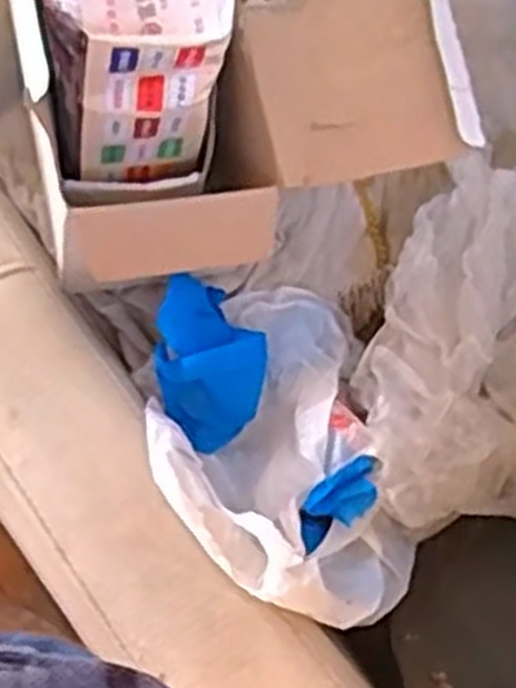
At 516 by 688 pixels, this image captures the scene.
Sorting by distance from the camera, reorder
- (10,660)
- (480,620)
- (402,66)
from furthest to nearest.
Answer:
(480,620) > (402,66) > (10,660)

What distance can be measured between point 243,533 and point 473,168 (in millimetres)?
326

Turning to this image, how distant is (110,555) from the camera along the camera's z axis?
0.674 meters

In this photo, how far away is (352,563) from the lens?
2.391 ft

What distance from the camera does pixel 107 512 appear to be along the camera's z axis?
0.686 m

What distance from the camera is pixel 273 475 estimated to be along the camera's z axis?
77.4 centimetres

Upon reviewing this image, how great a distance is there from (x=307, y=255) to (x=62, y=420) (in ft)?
0.850

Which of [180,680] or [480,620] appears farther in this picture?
[480,620]

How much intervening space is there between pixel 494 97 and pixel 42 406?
458mm

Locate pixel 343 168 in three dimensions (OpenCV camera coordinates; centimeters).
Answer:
(5.7, -12.0, 73.1)

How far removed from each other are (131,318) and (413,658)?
366mm

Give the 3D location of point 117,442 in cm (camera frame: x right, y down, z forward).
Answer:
(-10.0, 7.0, 70.3)

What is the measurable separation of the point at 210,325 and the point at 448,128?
0.717ft

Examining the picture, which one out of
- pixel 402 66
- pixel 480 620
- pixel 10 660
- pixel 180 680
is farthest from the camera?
pixel 480 620

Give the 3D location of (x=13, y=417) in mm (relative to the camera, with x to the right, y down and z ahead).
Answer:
(-175, 53, 707)

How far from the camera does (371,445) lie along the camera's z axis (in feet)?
2.463

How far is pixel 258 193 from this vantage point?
70.7 cm

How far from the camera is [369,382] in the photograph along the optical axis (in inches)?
30.47

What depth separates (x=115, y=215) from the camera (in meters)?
0.684

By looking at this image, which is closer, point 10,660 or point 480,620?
point 10,660

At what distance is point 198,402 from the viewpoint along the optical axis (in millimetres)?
776

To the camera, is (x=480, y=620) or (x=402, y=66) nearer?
(x=402, y=66)

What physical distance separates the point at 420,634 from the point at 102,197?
437 mm
